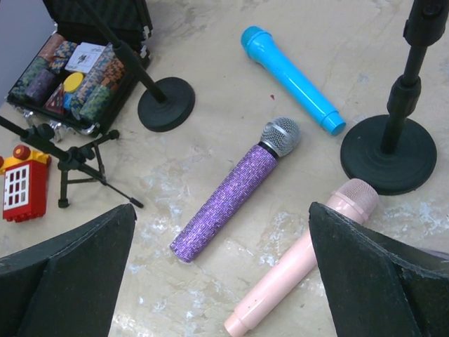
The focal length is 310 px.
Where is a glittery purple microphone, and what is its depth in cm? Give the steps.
Pixel: (279, 140)
Edge pixels: (175, 254), (293, 121)
Apparent span = sqrt((293 - 175)^2 + (254 - 121)^2) = 178 px
Actual span ≈ 23.5 cm
Distance = focal length * actual span / apparent span = 310 * 23.5 / 178 = 40.9 cm
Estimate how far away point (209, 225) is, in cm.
40.0
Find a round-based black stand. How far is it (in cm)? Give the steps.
Pixel: (161, 115)
Edge pixels: (144, 126), (187, 83)
Apparent span = sqrt((187 - 144)^2 + (126 - 83)^2) = 61 px
Actual span ≈ 10.7 cm
Distance = focal length * actual span / apparent span = 310 * 10.7 / 61 = 54.4 cm
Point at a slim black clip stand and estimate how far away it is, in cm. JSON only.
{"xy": [389, 154], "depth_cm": 37.6}
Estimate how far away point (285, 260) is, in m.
0.353
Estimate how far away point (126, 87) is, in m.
0.579
